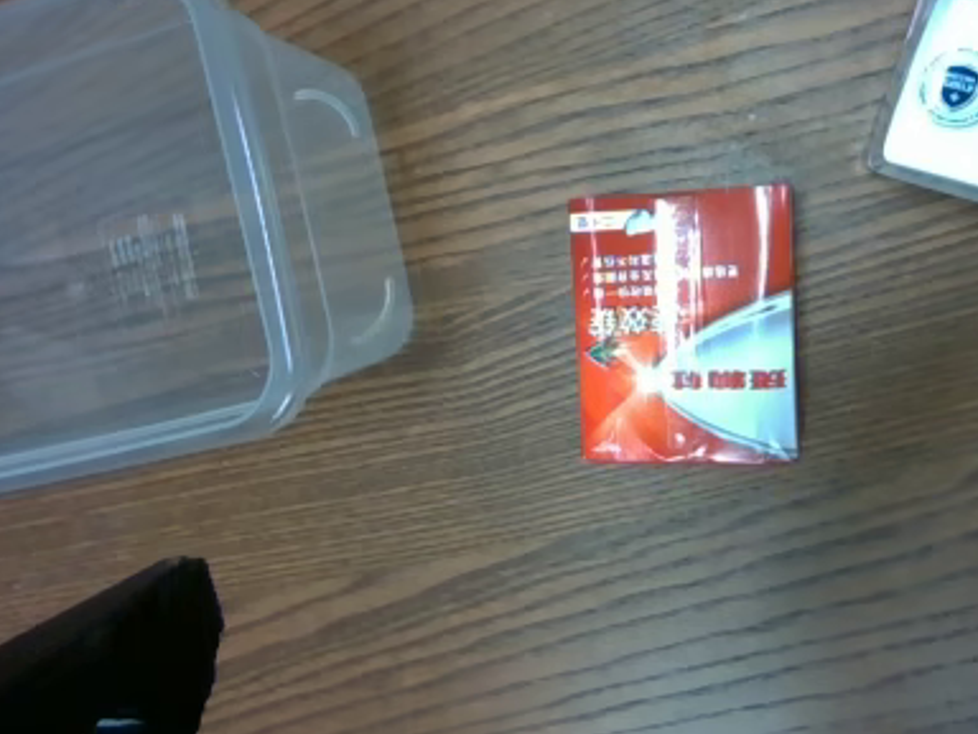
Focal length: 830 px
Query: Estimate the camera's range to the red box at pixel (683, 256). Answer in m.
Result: about 0.259 metres
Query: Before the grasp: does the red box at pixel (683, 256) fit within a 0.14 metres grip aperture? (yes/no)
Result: yes
